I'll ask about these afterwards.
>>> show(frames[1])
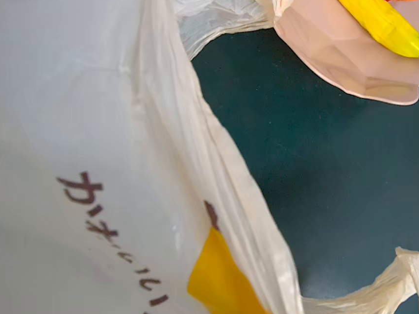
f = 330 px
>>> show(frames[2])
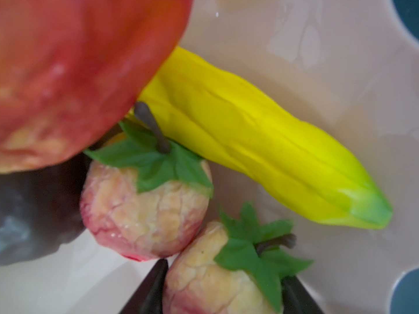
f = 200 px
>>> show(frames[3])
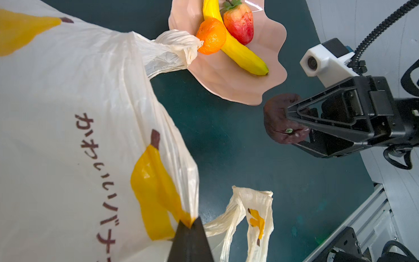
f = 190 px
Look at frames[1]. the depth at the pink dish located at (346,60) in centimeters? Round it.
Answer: About 31 centimetres.
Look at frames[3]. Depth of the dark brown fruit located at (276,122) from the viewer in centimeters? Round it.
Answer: About 24 centimetres.
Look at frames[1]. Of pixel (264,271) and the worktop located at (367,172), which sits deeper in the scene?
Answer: The worktop located at (367,172), it's more distant.
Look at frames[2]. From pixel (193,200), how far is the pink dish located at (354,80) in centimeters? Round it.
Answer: 7 centimetres
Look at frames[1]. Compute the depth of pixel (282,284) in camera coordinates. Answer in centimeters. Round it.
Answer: Looks like 7 centimetres.
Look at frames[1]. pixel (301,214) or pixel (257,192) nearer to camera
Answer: The nearer one is pixel (257,192).
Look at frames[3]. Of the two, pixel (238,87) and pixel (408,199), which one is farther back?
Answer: Pixel (408,199) is more distant.
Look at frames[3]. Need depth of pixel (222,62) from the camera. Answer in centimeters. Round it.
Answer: That's 37 centimetres.
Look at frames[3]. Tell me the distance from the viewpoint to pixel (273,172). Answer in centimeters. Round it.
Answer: I'd say 41 centimetres.
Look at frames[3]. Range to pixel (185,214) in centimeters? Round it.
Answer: I'd estimate 9 centimetres.
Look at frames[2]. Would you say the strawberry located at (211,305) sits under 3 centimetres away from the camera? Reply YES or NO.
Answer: NO
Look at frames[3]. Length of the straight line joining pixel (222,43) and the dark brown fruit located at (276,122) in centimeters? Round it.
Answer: Close to 18 centimetres.
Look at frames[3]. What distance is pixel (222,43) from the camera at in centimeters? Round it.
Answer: Somewhere near 34 centimetres.
